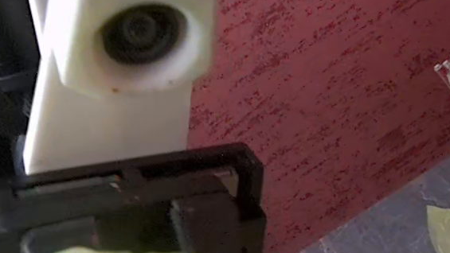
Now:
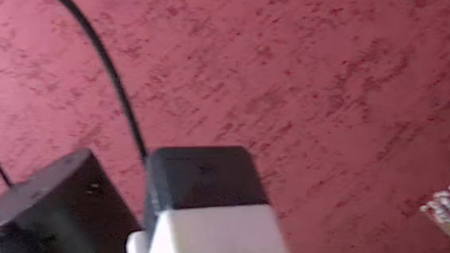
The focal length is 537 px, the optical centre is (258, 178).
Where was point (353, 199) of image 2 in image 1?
[361, 48]
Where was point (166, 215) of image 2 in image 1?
moved
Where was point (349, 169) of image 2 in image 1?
[362, 15]
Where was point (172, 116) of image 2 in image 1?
out of view
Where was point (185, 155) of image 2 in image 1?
moved
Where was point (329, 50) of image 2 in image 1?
out of view
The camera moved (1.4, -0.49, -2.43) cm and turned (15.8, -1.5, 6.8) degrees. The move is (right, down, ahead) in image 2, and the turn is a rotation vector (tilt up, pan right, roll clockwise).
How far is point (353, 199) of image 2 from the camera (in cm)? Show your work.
In image 1: (361, 48)
Lens distortion: small, but non-square pixels can throw off triangulation
Depth ≈ 71.3 cm
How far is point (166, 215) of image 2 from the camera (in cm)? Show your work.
In image 1: it moved, so can't triangulate
Depth ≈ 13.0 cm
